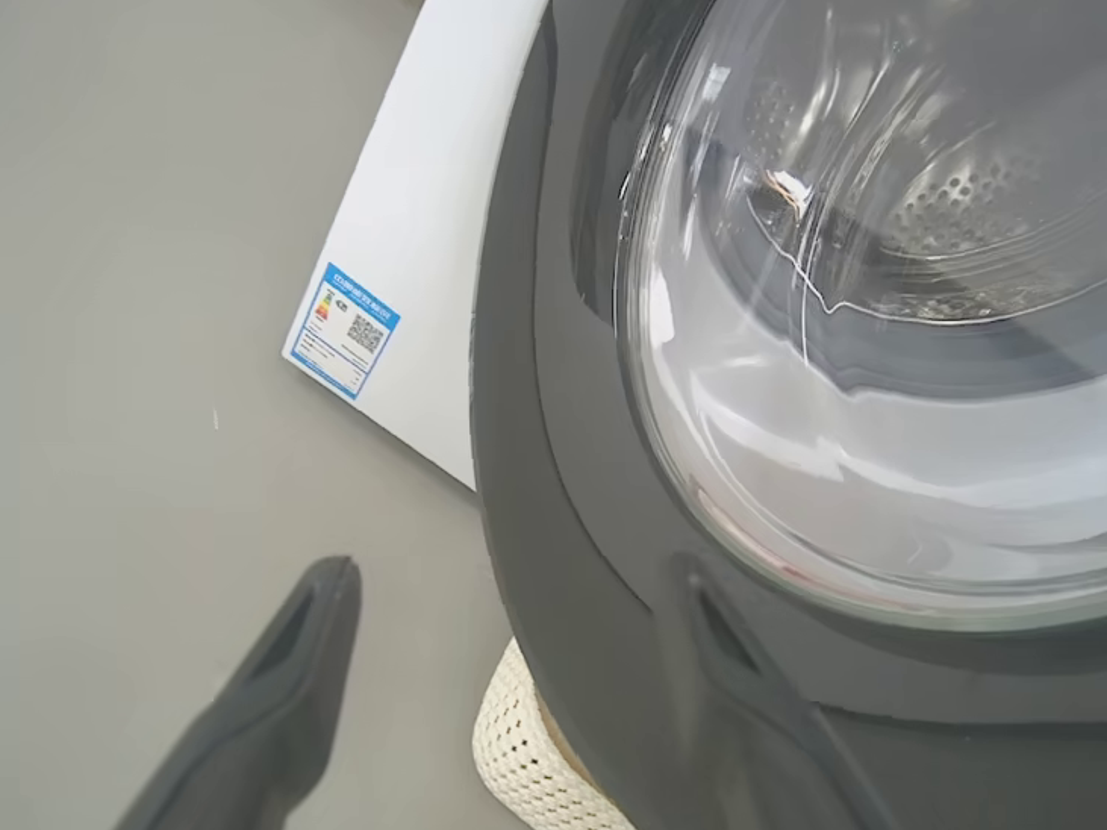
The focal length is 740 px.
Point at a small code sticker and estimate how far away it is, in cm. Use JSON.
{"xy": [346, 321], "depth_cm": 63.3}
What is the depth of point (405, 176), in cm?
52.3
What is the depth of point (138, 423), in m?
0.597
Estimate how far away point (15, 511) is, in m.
0.513
